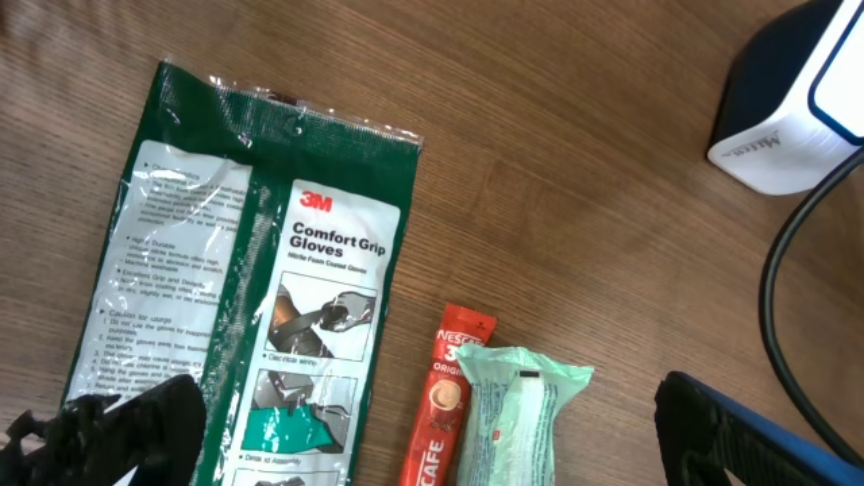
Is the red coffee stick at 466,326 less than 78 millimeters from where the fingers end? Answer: nope
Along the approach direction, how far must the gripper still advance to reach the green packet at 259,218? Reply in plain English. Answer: I'd say 125 millimeters.
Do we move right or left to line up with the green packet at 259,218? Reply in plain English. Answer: My answer: left.
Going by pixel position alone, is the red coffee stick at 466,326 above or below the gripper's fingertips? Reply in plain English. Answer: In the shot, the red coffee stick at 466,326 is above the gripper's fingertips.
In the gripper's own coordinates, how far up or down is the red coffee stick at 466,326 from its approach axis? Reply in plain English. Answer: Go 81 millimeters down.
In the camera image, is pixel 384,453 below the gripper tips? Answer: Yep.
